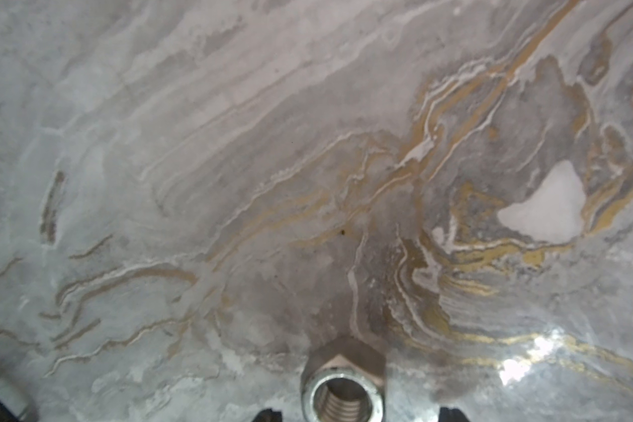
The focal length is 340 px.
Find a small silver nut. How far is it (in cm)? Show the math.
Position in the image: (347, 421)
Edge pixels: (301, 390), (384, 390)
Size in the image = 384 − 301 = 83 px
True size ≈ 2.3 cm
Depth = focal length × true size / size in the image = 340 × 2.3 / 83 = 9.4 cm
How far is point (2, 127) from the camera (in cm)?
10.4
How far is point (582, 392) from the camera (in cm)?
9.9
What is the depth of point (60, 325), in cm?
11.6
